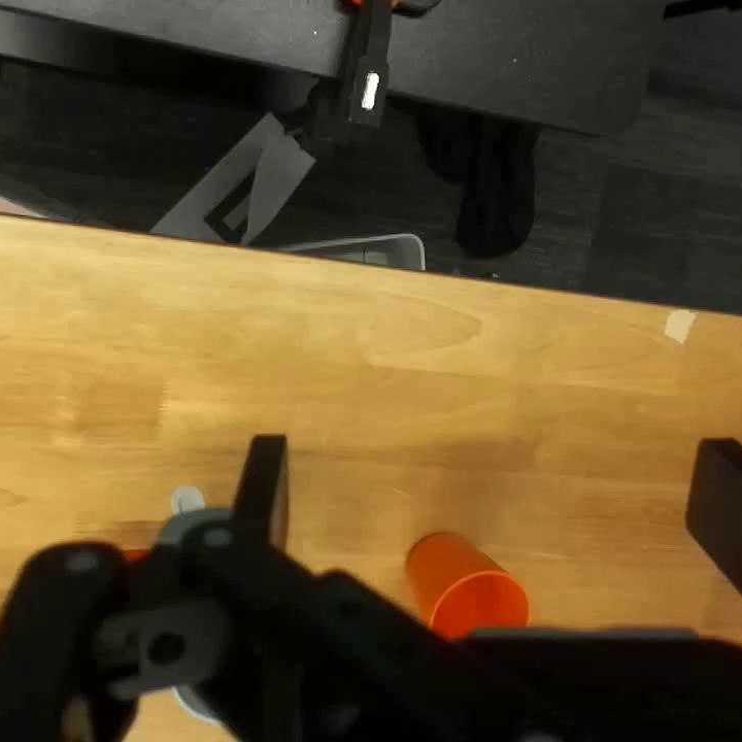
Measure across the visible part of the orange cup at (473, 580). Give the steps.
Physical span ≈ 7.1 cm
Endpoints: (413, 591), (508, 574)
Span in pixels = √((508 - 413)² + (591 - 574)²) = 97 px
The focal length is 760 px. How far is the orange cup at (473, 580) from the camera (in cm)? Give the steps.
Depth = focal length · physical span / span in pixels = 760 · 7.1 / 97 = 55.6 cm
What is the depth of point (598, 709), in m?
0.084
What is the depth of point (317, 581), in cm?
9.6
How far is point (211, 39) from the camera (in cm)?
45.8
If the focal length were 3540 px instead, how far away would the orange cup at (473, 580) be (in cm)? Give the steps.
Depth = focal length · physical span / span in pixels = 3540 · 7.1 / 97 = 259.1 cm
